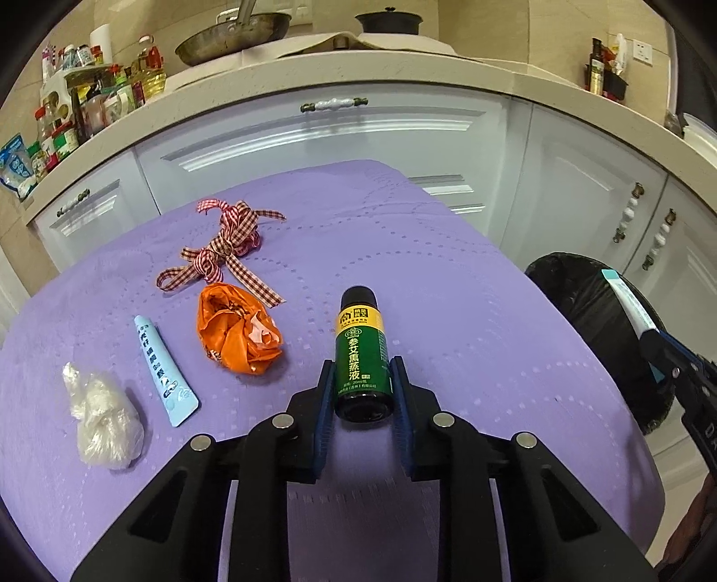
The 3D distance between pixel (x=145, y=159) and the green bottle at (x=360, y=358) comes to 55.7 cm.
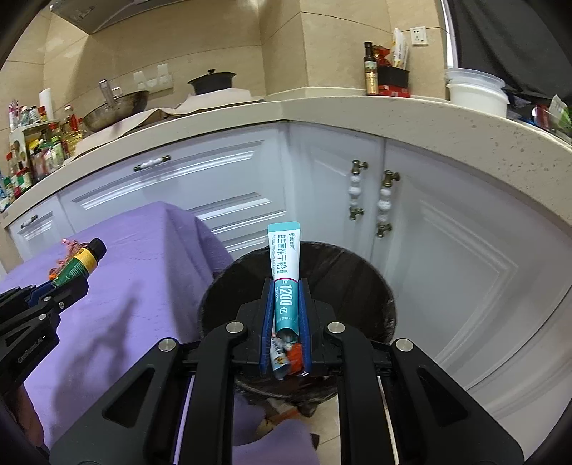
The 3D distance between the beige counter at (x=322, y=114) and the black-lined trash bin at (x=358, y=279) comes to 32.6 cm.
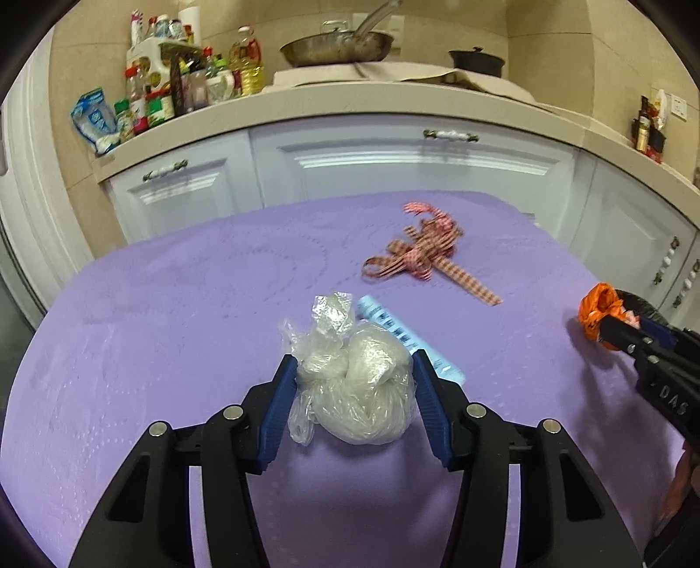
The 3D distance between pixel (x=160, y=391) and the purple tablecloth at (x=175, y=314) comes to 8.1 cm.
